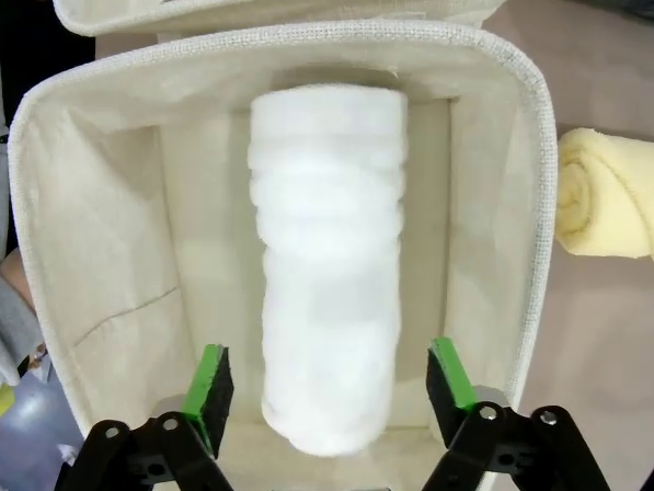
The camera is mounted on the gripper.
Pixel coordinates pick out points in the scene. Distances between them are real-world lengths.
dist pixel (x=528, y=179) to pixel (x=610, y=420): 34.2 cm.
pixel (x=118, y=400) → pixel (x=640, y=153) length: 34.8 cm.
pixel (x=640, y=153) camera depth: 17.6 cm.
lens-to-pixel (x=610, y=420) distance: 29.9 cm.
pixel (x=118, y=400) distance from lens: 20.9 cm.
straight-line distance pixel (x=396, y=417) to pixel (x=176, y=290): 20.4 cm.
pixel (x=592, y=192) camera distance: 18.7 cm.
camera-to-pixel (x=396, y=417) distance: 30.7 cm.
